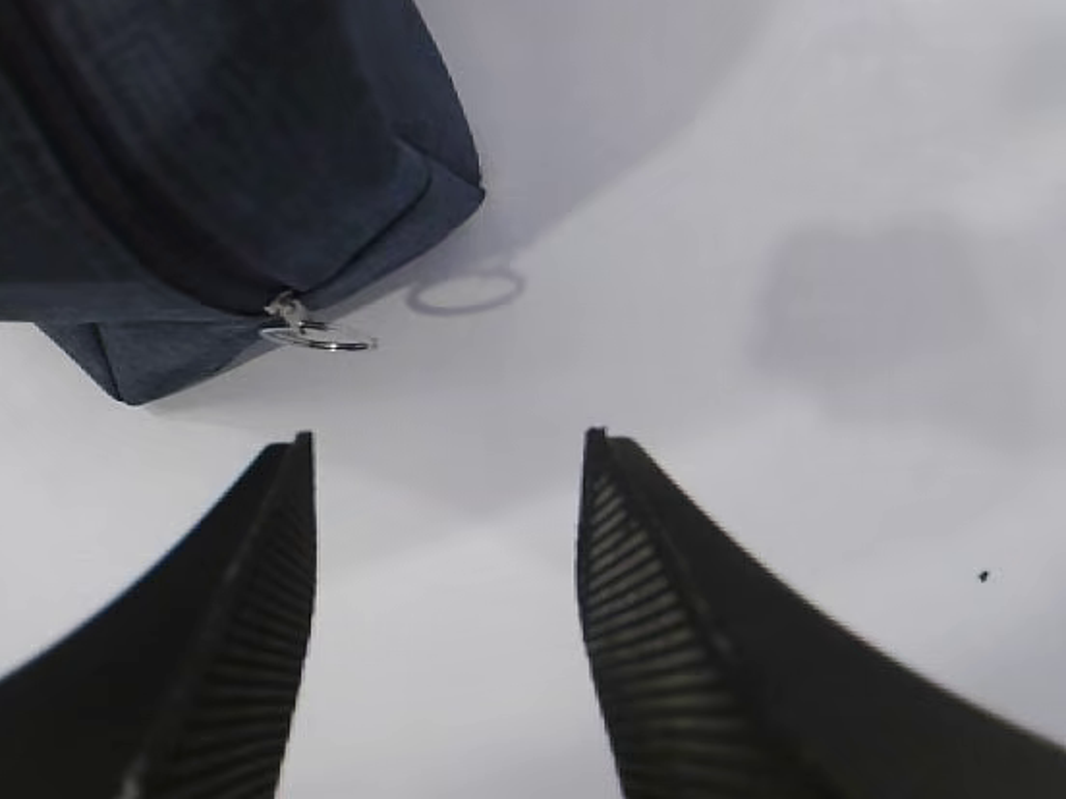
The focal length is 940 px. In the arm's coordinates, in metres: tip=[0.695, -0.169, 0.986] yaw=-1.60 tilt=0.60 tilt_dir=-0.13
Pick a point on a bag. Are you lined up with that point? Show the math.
Bag: at (174, 186)
Going straight down, the gripper lands at: (392, 475)
Gap right in the image ≈ -0.043 m
Gap up in the image ≈ 0.052 m
Image right, in the arm's axes = (cos(yaw), sin(yaw)) = (cos(-1.60), sin(-1.60)) = (-0.029, -1.000)
Image up, in the arm's axes = (-sin(yaw), cos(yaw)) = (1.000, -0.029)
Move = gap right · image right + gap up · image up = -0.043 · (-0.029, -1.000) + 0.052 · (1.000, -0.029) = (0.053, 0.041) m
Target = tip + move = (0.695, -0.169) + (0.053, 0.041) = (0.748, -0.128) m
Length of the move = √(0.053² + 0.041²) = 0.067 m
Lined up (within 0.02 m)? 0.067 ≥ 0.02, so no
